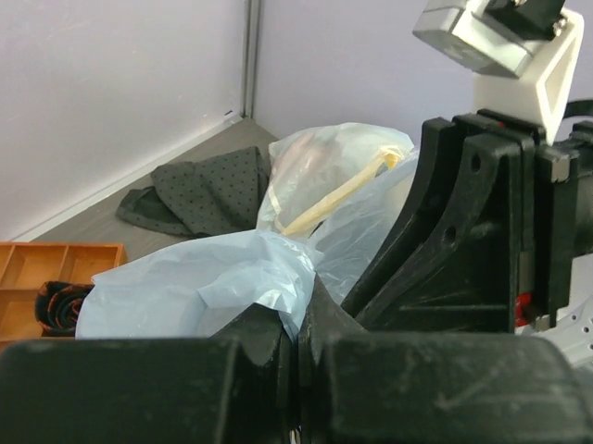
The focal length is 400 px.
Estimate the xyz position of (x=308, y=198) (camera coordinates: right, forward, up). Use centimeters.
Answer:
(1.8, 61.5, 3.6)

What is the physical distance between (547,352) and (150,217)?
81.4 cm

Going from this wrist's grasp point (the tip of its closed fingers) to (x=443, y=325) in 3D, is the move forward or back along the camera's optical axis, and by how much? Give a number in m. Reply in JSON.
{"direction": "forward", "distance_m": 0.042}

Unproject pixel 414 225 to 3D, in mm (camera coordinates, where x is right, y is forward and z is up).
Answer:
(61, 206, -2)

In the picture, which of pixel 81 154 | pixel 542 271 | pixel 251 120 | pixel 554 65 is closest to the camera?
pixel 554 65

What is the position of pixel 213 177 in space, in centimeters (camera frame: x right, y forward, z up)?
(-16.2, 78.9, 8.8)

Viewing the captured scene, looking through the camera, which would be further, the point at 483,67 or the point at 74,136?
the point at 74,136

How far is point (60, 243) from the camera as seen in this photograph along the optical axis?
0.691m

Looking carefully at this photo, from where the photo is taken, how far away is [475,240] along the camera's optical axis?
0.565ft

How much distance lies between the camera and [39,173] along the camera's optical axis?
71.3 cm

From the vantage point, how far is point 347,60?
0.796 meters

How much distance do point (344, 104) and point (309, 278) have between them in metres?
0.791

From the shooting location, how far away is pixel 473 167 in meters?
0.164

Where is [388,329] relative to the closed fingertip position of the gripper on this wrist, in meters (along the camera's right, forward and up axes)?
(0.045, 0.046, -0.034)

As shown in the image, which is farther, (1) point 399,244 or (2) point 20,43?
(2) point 20,43

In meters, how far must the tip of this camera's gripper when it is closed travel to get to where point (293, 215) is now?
0.482

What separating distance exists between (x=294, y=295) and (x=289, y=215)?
536 millimetres

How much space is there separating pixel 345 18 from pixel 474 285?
0.699 m

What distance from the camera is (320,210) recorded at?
0.580 meters

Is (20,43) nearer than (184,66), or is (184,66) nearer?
(20,43)

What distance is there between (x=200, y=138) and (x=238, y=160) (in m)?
0.228

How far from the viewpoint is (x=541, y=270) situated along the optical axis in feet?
0.568

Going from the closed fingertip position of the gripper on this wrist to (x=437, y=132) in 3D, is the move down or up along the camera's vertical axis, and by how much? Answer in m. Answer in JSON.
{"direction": "up", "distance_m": 0.062}

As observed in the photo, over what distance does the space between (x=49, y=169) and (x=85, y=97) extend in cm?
14.8

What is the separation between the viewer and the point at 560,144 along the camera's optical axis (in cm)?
18.9

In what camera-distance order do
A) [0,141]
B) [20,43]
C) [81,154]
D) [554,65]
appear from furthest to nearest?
[81,154] > [0,141] > [20,43] > [554,65]

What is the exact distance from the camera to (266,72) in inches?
37.75
